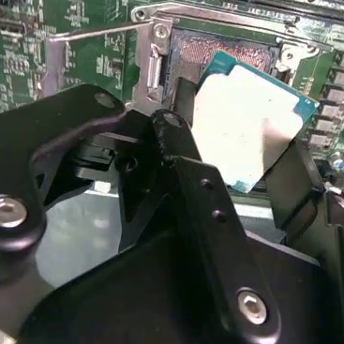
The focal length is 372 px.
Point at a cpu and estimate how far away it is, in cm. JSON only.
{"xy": [243, 114], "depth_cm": 14.2}
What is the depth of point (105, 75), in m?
0.21
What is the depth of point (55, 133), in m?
0.08
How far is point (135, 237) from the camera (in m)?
0.10
